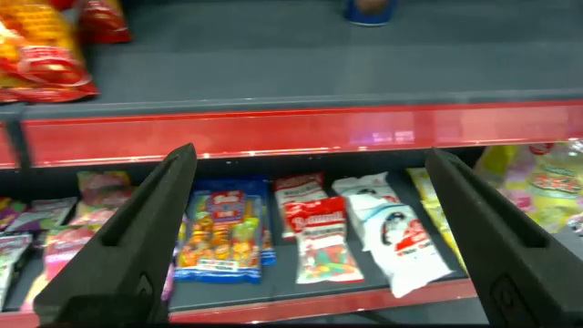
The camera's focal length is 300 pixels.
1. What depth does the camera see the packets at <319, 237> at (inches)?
About 22.8 inches.
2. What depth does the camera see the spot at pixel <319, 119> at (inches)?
About 10.1 inches.
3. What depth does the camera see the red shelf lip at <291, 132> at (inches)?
About 10.2 inches.
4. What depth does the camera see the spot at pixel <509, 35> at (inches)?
About 14.7 inches.
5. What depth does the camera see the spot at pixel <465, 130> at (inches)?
About 10.7 inches.
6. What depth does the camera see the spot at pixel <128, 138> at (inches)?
About 9.9 inches.
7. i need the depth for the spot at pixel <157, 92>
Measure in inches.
About 10.6 inches.
